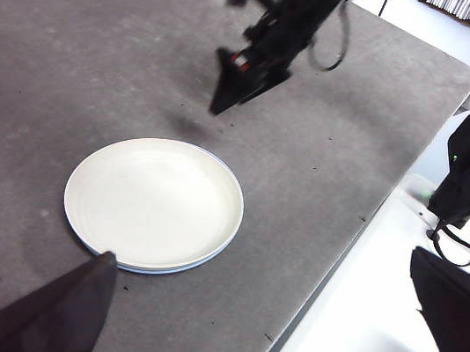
gripper tip distance to the white plate seen at 157,202: 41 centimetres
